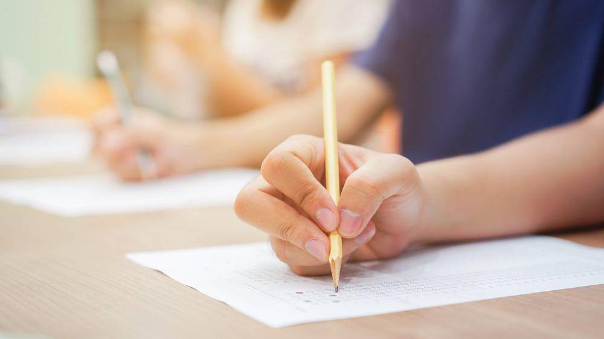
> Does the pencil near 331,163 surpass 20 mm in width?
nope
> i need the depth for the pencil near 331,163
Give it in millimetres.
618
